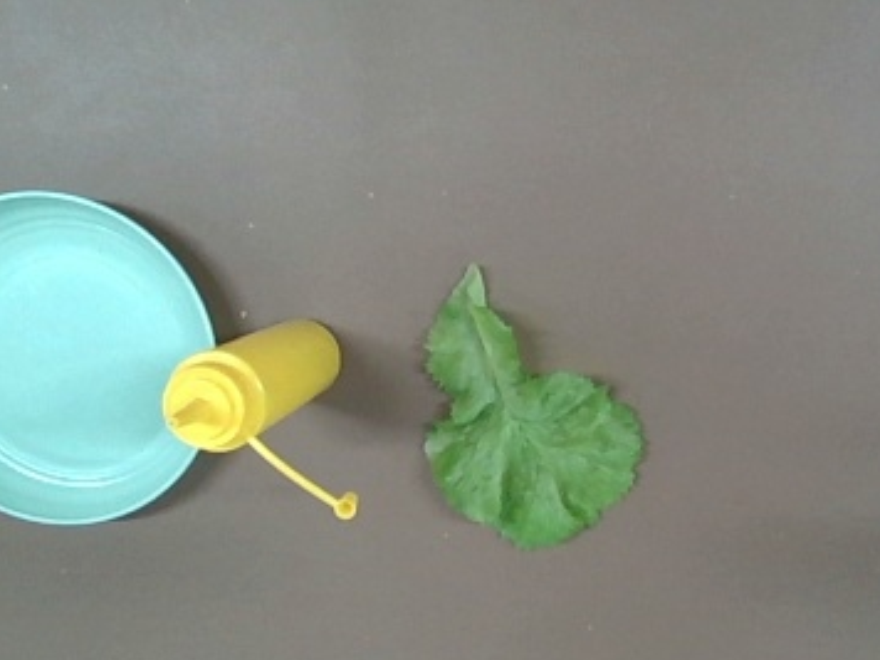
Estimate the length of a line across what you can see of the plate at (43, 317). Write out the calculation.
Physical size ≈ 19.8 cm
Opposite edges: (18, 515), (73, 196)
Size in pixels = √((73 − 18)² + (515 − 196)²) = 324 px
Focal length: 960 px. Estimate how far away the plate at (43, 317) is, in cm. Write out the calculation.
Depth = focal length × physical size ÷ size in pixels = 960 × 19.8 ÷ 324 = 58.7 cm
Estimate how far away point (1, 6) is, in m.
0.548
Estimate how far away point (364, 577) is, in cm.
60.0
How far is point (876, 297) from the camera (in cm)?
55.8
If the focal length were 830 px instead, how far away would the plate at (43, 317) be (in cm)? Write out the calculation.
Depth = focal length × physical size ÷ size in pixels = 830 × 19.8 ÷ 324 = 50.7 cm
